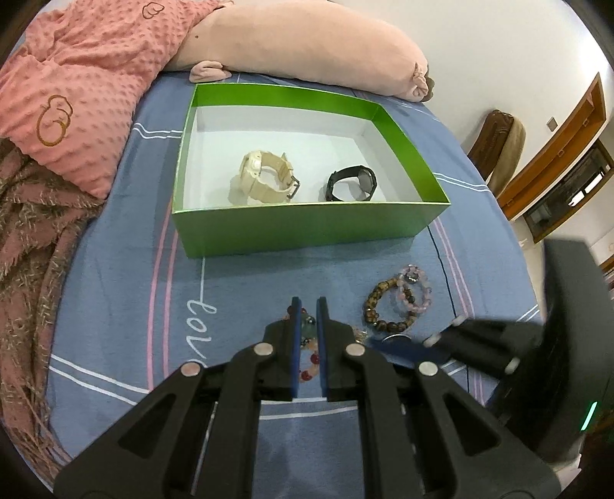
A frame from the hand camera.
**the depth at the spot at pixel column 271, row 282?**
Roughly 210 mm.

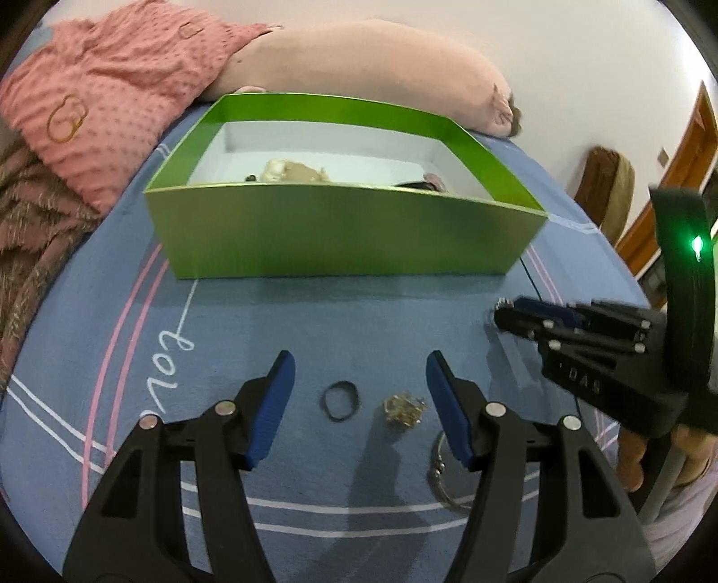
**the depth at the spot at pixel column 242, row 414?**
Roughly 73 mm.

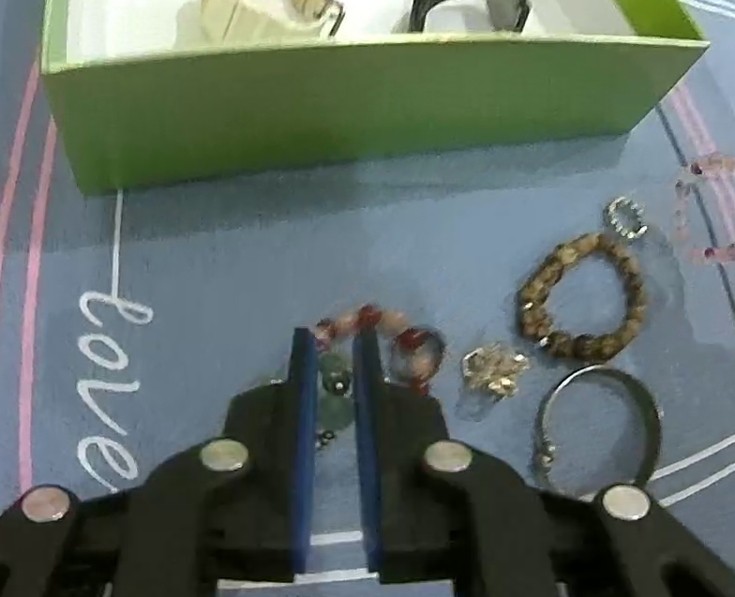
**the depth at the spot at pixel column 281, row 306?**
Roughly 203 mm.

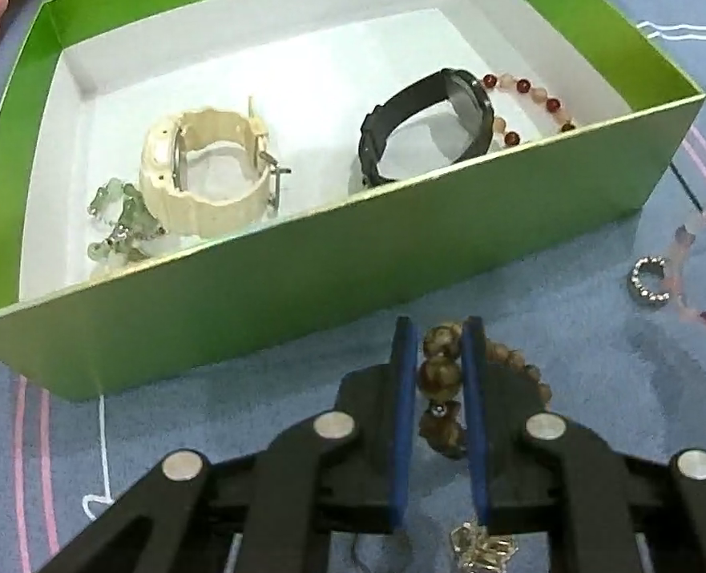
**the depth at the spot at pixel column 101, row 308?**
Roughly 132 mm.

